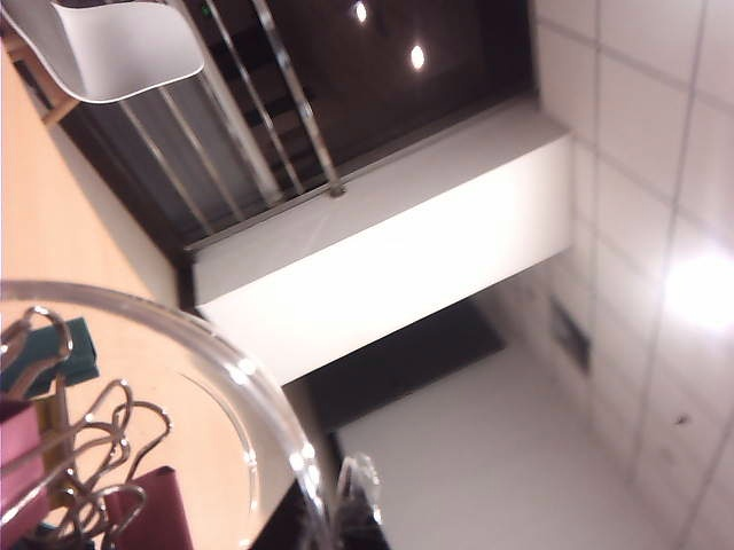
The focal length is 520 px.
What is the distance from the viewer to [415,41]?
3055 mm

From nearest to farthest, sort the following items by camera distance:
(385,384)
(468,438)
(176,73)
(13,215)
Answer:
(13,215)
(176,73)
(468,438)
(385,384)

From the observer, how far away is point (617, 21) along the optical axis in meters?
2.182

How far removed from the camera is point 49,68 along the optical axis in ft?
4.763

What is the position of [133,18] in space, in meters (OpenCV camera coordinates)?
(-0.834, -0.885, 1.820)

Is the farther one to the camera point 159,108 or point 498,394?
point 498,394

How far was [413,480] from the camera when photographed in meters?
4.594

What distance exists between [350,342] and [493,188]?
4.486 feet

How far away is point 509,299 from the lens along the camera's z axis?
4.623 m

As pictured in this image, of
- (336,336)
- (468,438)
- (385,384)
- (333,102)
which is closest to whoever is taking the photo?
(333,102)

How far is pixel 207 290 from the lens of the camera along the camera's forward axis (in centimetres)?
310.5

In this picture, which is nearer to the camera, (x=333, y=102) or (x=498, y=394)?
(x=333, y=102)

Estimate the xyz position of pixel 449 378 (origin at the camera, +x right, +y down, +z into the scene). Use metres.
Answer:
(0.726, 1.016, 5.023)

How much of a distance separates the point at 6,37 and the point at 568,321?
3.565 meters

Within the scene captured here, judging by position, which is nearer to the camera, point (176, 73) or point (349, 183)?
point (176, 73)

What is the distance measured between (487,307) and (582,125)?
254.7cm

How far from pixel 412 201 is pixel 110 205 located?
1.630 meters

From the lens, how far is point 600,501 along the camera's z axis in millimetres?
4072

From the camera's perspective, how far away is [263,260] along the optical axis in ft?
10.218

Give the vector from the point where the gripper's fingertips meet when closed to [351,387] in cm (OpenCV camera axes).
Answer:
(-21.4, 111.7, 515.3)

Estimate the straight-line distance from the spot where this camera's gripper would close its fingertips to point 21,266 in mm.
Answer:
348

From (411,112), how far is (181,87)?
1.361 metres

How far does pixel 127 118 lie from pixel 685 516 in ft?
13.834

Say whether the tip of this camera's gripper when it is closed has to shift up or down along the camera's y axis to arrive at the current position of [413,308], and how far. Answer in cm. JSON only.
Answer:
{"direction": "down", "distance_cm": 20.0}

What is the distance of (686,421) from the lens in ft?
9.689

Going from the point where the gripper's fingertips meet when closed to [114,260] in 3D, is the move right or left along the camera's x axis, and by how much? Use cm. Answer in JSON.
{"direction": "left", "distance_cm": 24.1}

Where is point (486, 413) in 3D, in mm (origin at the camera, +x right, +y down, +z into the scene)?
(1021, 1261, 4710)
